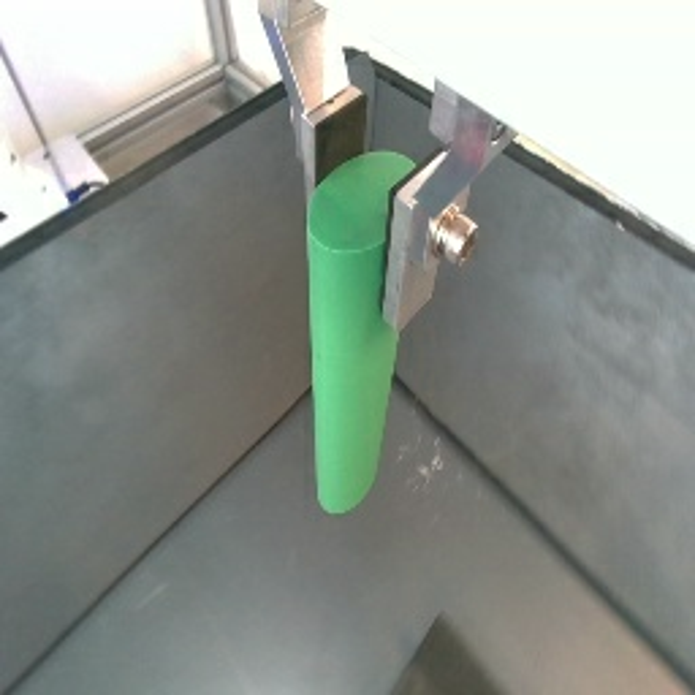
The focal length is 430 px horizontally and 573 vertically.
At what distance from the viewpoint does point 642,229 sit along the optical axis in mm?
349

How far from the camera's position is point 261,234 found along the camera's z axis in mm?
425

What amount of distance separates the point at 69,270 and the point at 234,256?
0.139 m

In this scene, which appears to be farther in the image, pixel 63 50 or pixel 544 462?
pixel 63 50

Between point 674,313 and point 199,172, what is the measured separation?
0.413m

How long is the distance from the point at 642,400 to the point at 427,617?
223 millimetres

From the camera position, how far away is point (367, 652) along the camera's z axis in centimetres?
34.6

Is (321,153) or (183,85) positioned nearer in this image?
(321,153)

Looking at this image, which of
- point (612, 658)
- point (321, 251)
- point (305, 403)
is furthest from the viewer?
point (305, 403)

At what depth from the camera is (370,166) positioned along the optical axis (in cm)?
14.2

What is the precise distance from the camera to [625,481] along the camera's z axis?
35.1cm

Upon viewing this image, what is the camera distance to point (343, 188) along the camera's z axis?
0.446 feet

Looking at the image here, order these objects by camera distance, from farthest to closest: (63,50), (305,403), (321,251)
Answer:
(63,50)
(305,403)
(321,251)

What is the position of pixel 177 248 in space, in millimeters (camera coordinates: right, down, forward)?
(-147, -70, 385)

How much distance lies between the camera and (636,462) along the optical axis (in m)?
0.347

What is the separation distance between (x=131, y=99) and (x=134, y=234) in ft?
1.975

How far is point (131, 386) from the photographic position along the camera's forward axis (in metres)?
0.369

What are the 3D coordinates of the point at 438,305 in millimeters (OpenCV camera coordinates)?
(103, -35, 441)

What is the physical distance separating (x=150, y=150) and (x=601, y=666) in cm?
89.2

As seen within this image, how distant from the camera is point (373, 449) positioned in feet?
0.697

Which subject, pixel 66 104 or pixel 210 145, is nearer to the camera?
pixel 210 145

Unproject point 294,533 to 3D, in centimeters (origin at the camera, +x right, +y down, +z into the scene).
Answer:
(-4.1, 12.7, 39.3)

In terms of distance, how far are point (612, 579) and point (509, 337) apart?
6.90 inches
